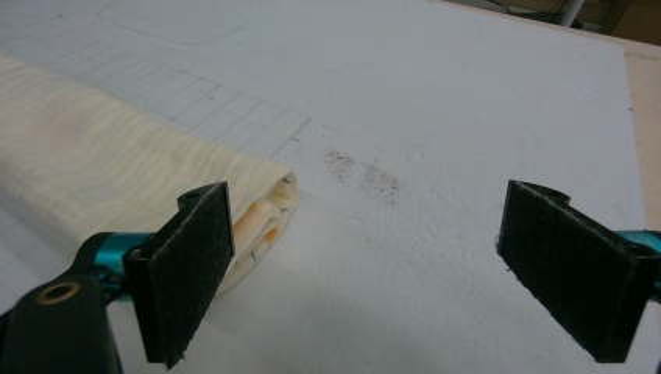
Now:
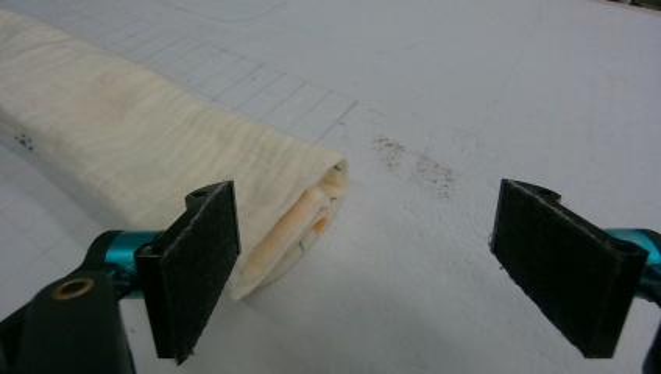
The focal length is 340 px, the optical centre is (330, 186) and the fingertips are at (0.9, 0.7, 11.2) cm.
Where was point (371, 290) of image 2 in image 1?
[321, 294]
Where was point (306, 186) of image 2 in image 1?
[253, 199]
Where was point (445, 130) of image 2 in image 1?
[392, 142]
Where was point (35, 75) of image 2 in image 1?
out of view
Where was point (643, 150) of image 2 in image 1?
[566, 155]
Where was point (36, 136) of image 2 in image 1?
out of view
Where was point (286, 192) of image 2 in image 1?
[234, 206]
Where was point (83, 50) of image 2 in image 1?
[35, 78]
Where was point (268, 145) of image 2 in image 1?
[219, 162]
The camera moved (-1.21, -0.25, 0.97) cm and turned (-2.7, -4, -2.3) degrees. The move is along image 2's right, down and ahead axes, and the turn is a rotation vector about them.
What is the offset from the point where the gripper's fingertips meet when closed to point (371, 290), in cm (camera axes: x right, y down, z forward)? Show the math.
Match in image 1: (321, 294)
Lens distortion: small
Without the rotation = (321, 294) rotated by (2.7, 4, 2.3) degrees = (341, 277)
Disparity in x = 341 - 371 = -30 px
Pixels from centre = 341 - 330 = 11 px
Depth = (focal length * move right - pixels from centre * move ahead) / disparity = (340 * (-1.21) - 11 * 0.97) / (-30) = (-411.4 - 10.67) / (-30) = -422.07 / (-30) = 14.1 cm
Right of the camera = (x - centre x) * depth / focal length = (371 - 330) * 14.1 / 340 = 1.7 cm
Down from the camera = (y - centre y) * depth / focal length = (290 - 186) * 14.1 / 340 = 4.3 cm
Offset = (right, down, depth) - fingertips = (1.7, 4.3, 14.1) - (0.9, 0.7, 11.2) = (0.8, 3.6, 2.9) cm
Between the fingers? no
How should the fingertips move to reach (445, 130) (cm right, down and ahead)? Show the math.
Match in image 1: (392, 142)
Lens distortion: small
Without the rotation = (392, 142) rotated by (2.7, 4, 2.3) degrees = (420, 128)
Disparity in x = 420 - 445 = -25 px
Pixels from centre = 420 - 330 = 90 px
Depth = (focal length * move right - pixels from centre * move ahead) / disparity = (340 * (-1.21) - 90 * 0.97) / (-25) = (-411.4 - 87.3) / (-25) = -498.7 / (-25) = 19.9 cm
Right of the camera = (x - centre x) * depth / focal length = (445 - 330) * 19.9 / 340 = 6.7 cm
Down from the camera = (y - centre y) * depth / focal length = (130 - 186) * 19.9 / 340 = -3.3 cm
Offset = (right, down, depth) - fingertips = (6.7, -3.3, 19.9) - (0.9, 0.7, 11.2) = (5.8, -4.0, 8.7) cm
Between the fingers? no
